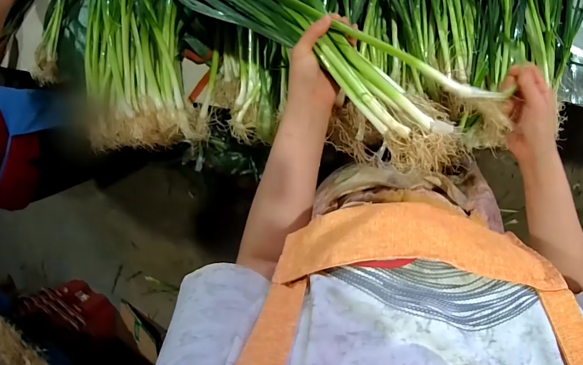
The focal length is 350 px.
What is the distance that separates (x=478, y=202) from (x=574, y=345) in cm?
32.6

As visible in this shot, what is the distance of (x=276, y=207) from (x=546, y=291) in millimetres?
291

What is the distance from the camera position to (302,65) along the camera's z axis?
38.6cm

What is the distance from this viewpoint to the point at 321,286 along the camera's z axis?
242 millimetres

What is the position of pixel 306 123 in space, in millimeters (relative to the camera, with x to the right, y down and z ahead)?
(17, -67, 397)

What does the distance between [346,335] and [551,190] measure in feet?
0.978

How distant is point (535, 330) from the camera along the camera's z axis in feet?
0.614

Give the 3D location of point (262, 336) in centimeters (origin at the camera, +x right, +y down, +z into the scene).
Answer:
(-2.4, 10.5, 22.4)

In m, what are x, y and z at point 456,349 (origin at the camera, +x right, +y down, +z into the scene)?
(0.102, 0.115, 0.196)

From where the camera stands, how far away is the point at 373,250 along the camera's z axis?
0.248 m

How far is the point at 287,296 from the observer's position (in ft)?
0.823

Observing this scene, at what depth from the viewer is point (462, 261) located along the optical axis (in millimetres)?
234

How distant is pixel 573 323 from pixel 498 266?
78mm

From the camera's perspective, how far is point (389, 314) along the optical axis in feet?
0.722

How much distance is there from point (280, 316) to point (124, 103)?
1.723 feet

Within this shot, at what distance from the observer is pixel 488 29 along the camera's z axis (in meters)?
0.490

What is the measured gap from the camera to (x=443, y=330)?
0.676 feet
